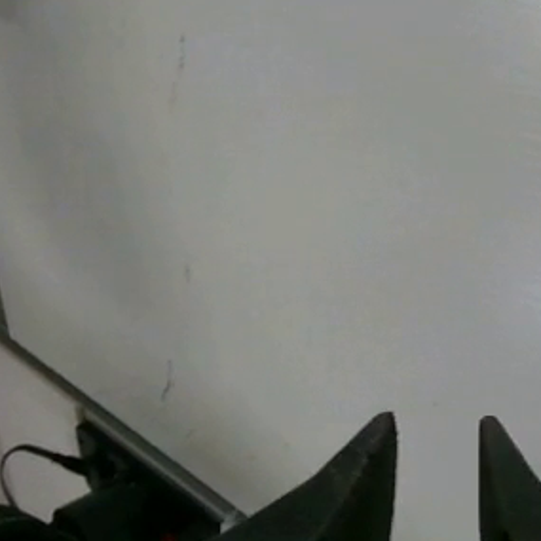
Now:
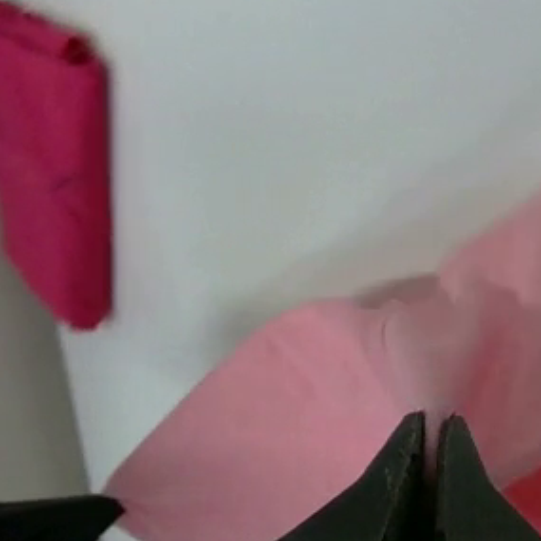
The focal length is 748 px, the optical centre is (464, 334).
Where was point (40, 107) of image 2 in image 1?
out of view
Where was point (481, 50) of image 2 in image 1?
out of view
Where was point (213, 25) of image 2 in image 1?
out of view
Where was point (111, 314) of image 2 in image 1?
out of view
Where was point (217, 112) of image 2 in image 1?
out of view
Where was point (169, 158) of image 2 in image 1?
out of view
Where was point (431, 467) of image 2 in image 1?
on the gripper
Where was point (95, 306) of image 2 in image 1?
out of view
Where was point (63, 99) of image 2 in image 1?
out of view
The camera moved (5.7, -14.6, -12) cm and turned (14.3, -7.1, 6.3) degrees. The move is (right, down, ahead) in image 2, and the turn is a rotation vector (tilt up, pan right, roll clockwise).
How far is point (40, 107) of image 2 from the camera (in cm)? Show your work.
Same point in image 1: out of view, so can't triangulate
Depth by eye ≈ 56.0 cm
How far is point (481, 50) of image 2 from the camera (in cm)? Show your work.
Same point in image 1: out of view, so can't triangulate
Depth by eye ≈ 31.2 cm
